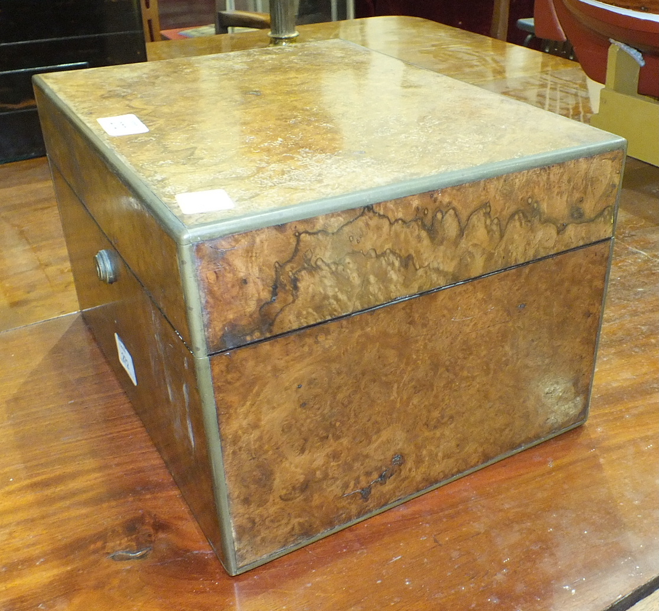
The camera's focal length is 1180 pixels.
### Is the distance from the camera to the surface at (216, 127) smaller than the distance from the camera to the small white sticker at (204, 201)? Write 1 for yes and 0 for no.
0

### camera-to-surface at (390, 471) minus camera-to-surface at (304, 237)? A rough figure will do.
approx. 4in

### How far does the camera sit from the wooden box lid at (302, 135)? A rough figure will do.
approx. 32in

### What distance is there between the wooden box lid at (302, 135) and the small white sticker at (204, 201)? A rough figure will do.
approx. 5in

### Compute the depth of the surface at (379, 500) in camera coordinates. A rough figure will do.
approx. 32in

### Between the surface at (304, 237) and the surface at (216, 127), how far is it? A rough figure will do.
approx. 7in

